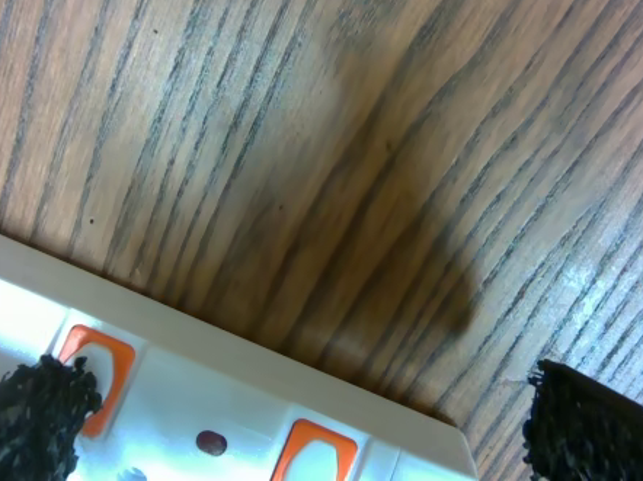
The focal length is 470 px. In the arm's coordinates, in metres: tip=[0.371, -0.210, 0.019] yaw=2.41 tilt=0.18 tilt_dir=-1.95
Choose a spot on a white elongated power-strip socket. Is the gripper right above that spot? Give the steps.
White elongated power-strip socket: pixel (223, 413)
Spot straight below the gripper: (318, 325)
Offset right in the image ≈ -0.020 m
Offset up in the image ≈ -0.010 m
Image right, in the arm's axes = (cos(yaw), sin(yaw)) = (cos(2.41), sin(2.41)) = (-0.744, 0.668)
Image up, in the arm's axes = (-sin(yaw), cos(yaw)) = (-0.668, -0.744)
Move = offset right × image right + offset up × image up = -0.020 × (-0.744, 0.668) + (-0.010) × (-0.668, -0.744) = (0.022, -0.006) m
Target = tip + move = (0.371, -0.210) + (0.022, -0.006) = (0.393, -0.216) m
Length of the move = √(0.022² + (-0.006)²) = 0.023 m
Lined up (within 0.02 m)? 0.023 ≥ 0.02, so no
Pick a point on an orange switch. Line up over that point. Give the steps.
Orange switch: pixel (85, 336)
Spot straight below the gripper: (318, 325)
Offset right in the image ≈ -0.051 m
Offset up in the image ≈ 0.006 m (as if seen from straight overhead; perspective puts the point's pixel below the landing spot)
Image right, in the arm's axes = (cos(yaw), sin(yaw)) = (cos(2.41), sin(2.41)) = (-0.744, 0.668)
Image up, in the arm's axes = (-sin(yaw), cos(yaw)) = (-0.668, -0.744)
Move = offset right × image right + offset up × image up = -0.051 × (-0.744, 0.668) + 0.006 × (-0.668, -0.744) = (0.034, -0.039) m
Target = tip + move = (0.371, -0.210) + (0.034, -0.039) = (0.405, -0.249) m
Length of the move = √(0.034² + (-0.039)²) = 0.052 m
Lined up before the move (within 0.02 m)? 0.052 ≥ 0.02, so no
